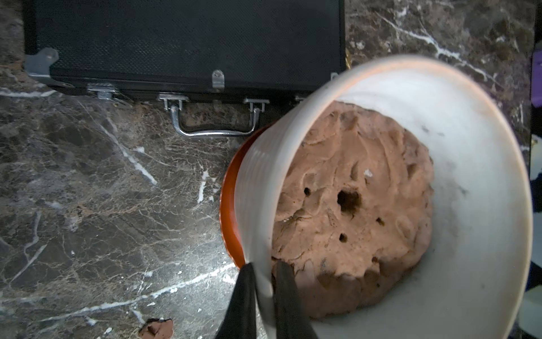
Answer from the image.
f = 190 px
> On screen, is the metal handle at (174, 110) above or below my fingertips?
above
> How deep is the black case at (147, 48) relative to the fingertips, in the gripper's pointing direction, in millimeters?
134 millimeters
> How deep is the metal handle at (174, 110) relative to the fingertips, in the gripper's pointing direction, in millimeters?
166 millimeters
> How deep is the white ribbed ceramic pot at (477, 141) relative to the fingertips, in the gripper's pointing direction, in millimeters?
40 millimeters
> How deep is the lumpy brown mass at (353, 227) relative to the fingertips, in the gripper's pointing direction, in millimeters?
34 millimeters
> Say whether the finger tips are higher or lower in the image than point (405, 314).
higher
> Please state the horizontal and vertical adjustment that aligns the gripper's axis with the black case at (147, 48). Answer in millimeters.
left by 106 millimeters, up by 98 millimeters
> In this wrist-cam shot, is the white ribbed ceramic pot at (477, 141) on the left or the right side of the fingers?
right
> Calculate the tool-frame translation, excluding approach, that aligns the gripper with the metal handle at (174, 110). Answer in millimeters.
left by 109 millimeters, up by 40 millimeters
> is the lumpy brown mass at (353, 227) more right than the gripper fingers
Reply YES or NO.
YES
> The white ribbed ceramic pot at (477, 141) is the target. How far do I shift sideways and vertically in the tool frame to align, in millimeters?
right by 121 millimeters, up by 50 millimeters
